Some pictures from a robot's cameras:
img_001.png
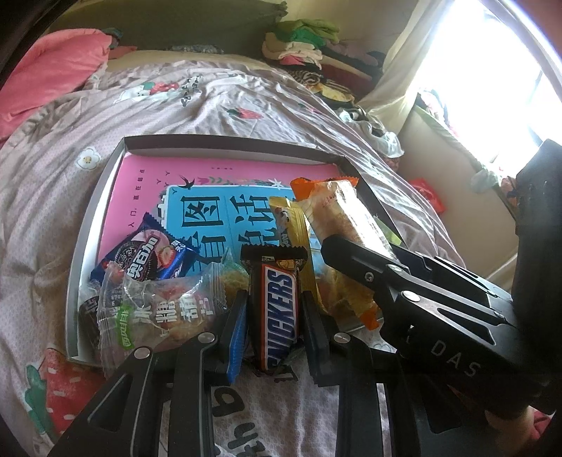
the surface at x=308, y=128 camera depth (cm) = 42.6
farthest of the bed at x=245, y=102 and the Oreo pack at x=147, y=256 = bed
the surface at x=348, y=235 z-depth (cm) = 11.9
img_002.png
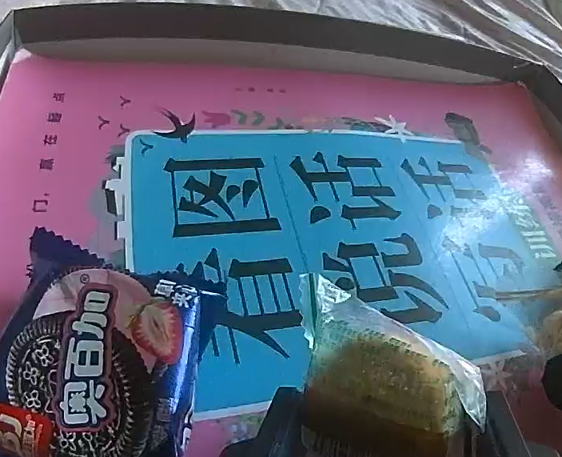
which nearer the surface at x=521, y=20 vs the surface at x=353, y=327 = surface at x=353, y=327
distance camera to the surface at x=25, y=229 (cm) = 14.9
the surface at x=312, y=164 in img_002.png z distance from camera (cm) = 19.6
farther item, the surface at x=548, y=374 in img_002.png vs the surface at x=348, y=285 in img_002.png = surface at x=348, y=285 in img_002.png
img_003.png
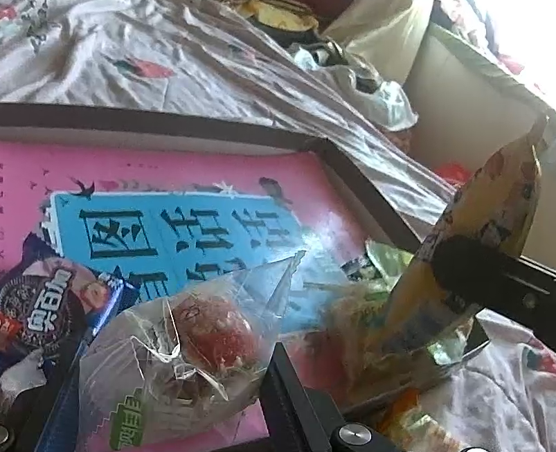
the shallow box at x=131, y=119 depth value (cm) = 27.9
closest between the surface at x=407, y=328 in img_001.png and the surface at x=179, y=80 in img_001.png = surface at x=407, y=328 in img_001.png
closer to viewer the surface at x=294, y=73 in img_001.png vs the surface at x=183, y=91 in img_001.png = surface at x=183, y=91 in img_001.png
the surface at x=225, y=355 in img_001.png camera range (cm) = 7.1
